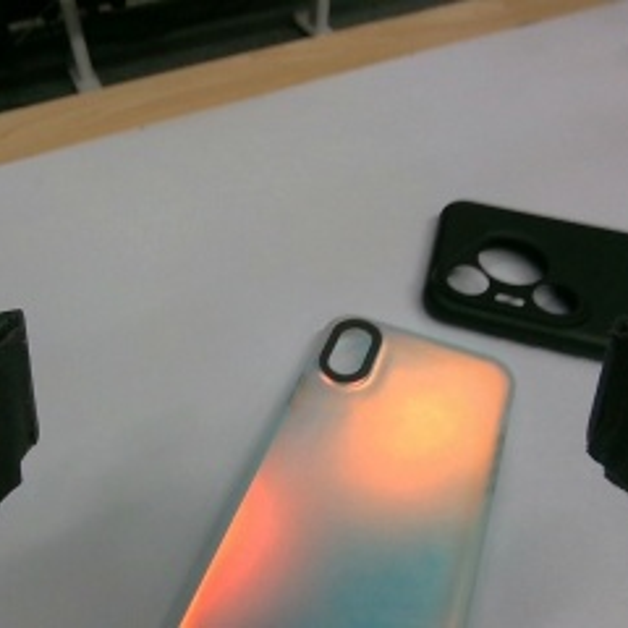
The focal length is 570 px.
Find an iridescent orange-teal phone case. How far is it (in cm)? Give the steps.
Position in the image: (372, 498)
Endpoints: (255, 468), (481, 525)
Apparent span = √((481 − 255)² + (525 − 468)²) = 233 px
Physical span ≈ 7.6 cm
Distance from the camera = focal length × physical span ÷ apparent span = 570 × 7.6 ÷ 233 = 18.6 cm
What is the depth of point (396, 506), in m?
0.19
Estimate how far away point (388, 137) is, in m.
0.33
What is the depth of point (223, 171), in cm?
31.3
